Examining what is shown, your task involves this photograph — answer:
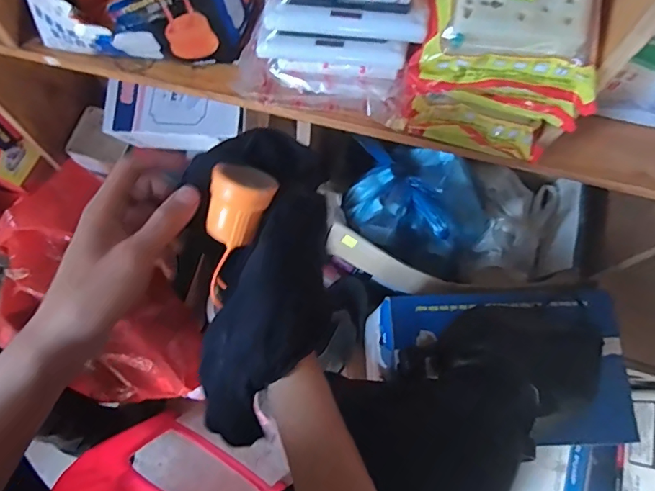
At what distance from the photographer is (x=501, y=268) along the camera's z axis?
79.9cm

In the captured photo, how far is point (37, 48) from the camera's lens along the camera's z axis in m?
0.557

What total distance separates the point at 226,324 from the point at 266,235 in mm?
73

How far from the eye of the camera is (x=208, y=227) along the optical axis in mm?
333

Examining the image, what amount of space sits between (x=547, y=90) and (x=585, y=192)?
16.57 inches

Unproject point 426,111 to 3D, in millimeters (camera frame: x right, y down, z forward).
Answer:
(97, -133, 480)

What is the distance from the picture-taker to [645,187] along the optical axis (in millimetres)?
540

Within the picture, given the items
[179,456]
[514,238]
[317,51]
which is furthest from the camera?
[179,456]

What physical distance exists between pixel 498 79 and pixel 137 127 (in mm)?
527

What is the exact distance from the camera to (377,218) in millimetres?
752

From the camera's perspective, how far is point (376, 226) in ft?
2.477

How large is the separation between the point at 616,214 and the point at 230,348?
656mm

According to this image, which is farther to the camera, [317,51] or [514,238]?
[514,238]

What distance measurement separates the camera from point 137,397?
2.906 feet

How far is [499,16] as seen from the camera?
389mm

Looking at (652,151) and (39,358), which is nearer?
(39,358)

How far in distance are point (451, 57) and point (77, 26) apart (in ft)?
1.143

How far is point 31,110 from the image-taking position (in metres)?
0.779

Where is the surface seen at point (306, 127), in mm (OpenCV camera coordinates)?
(-26, -141, 567)

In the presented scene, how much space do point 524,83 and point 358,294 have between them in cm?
55.0

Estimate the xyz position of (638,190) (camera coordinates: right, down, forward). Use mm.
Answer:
(336, -60, 539)

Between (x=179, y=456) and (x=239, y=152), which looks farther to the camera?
(x=179, y=456)

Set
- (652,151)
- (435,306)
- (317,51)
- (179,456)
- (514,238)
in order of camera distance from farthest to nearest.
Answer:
1. (179,456)
2. (514,238)
3. (435,306)
4. (652,151)
5. (317,51)
